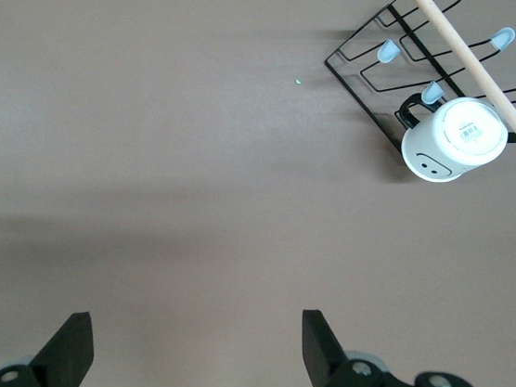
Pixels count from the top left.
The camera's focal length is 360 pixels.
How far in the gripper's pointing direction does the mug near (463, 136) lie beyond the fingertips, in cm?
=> 27.9
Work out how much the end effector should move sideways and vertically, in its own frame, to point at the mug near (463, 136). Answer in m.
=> right by 0.309, then up by 0.089
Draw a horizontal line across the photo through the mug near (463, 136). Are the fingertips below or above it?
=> below
